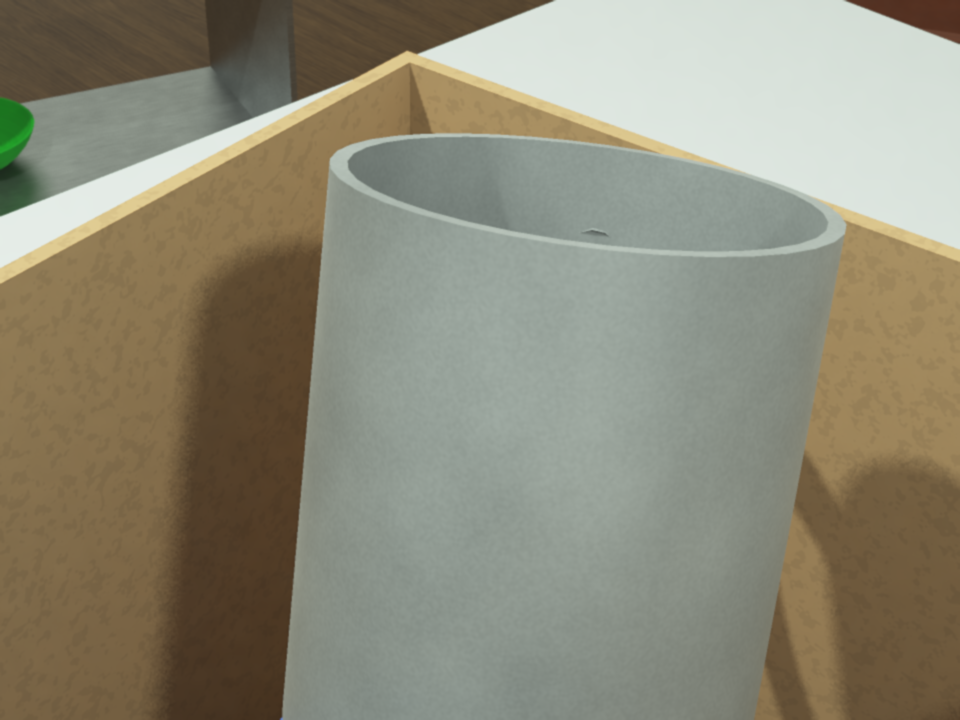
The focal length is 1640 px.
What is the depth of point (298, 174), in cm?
38.8
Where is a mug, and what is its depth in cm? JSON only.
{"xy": [551, 431], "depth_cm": 24.7}
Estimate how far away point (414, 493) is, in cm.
25.8
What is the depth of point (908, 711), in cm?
40.6
